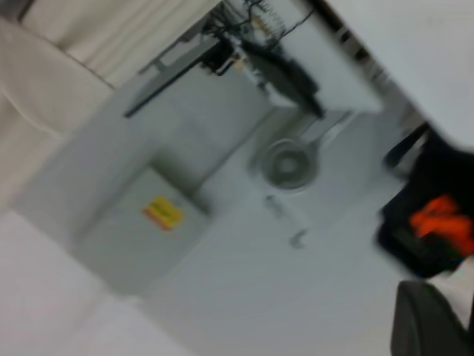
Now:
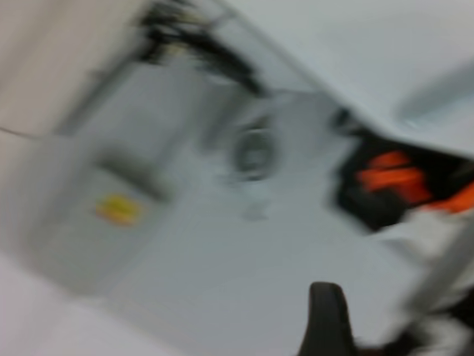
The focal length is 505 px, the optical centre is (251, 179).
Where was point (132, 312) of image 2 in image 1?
[159, 321]
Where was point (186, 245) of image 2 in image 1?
[223, 263]
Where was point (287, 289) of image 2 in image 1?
[318, 328]
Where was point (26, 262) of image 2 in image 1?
[69, 252]
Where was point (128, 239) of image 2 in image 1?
[169, 247]
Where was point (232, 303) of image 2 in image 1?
[260, 331]
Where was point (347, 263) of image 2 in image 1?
[384, 311]
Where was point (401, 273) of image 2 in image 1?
hidden
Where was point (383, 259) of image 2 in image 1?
hidden
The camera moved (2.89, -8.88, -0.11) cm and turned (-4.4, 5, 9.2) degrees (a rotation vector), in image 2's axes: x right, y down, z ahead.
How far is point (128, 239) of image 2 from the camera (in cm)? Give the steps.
Same point in image 1: (169, 247)
Lens distortion: small
Corrected for the turn = (169, 247) rotated by (4.4, -5, -9.2) degrees = (133, 225)
Parallax in y = 225 - 239 = -14 px
Pixels from centre = 225 - 179 = 46 px
Depth = (focal length · move down - pixels from centre · move ahead) / parallax = (505 · (-8.88) - 46 · (-0.11)) / (-14) = (-4484.4 - (-5.06)) / (-14) = -4479.34 / (-14) = 320.0 cm
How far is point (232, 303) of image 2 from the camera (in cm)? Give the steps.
Same point in image 1: (260, 331)
Lens distortion: small
Corrected for the turn = (260, 331) rotated by (4.4, -5, -9.2) degrees = (237, 290)
Parallax in y = 290 - 303 = -13 px
Pixels from centre = 290 - 179 = 111 px
Depth = (focal length · move down - pixels from centre · move ahead) / parallax = (505 · (-8.88) - 111 · (-0.11)) / (-13) = (-4484.4 - (-12.21)) / (-13) = -4472.19 / (-13) = 344.0 cm
